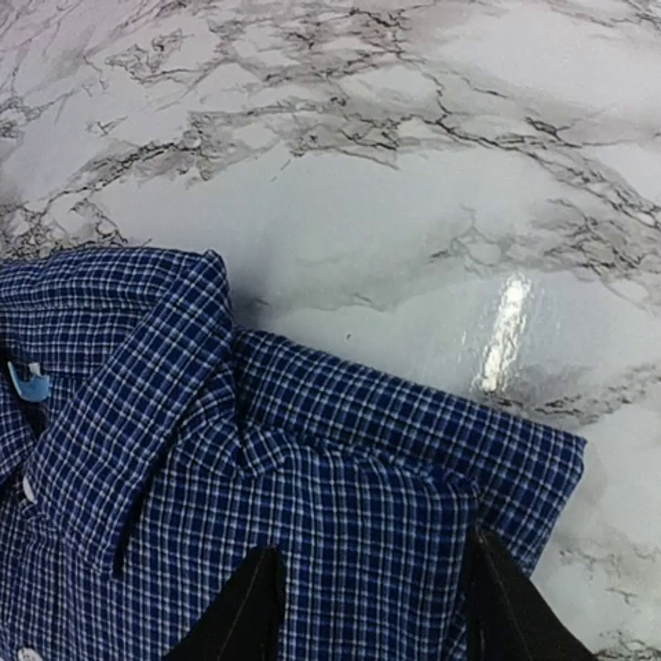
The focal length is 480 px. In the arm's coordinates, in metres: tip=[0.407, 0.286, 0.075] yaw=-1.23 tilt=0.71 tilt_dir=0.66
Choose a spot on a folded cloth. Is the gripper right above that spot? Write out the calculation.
Folded cloth: pixel (270, 497)
Spot straight below the gripper: (388, 539)
Gap right in the image ≈ -0.034 m
Gap up in the image ≈ 0.011 m
Image right, in the arm's axes = (cos(yaw), sin(yaw)) = (cos(-1.23), sin(-1.23)) = (0.334, -0.942)
Image up, in the arm's axes = (-sin(yaw), cos(yaw)) = (0.942, 0.334)
Move = gap right × image right + gap up × image up = -0.034 × (0.334, -0.942) + 0.011 × (0.942, 0.334) = (-0.001, 0.036) m
Target = tip + move = (0.407, 0.286) + (-0.001, 0.036) = (0.406, 0.322) m
Distance to move = √((-0.001)² + 0.036²) = 0.036 m
Lined up (within 0.02 m)? 0.036 ≥ 0.02, so no
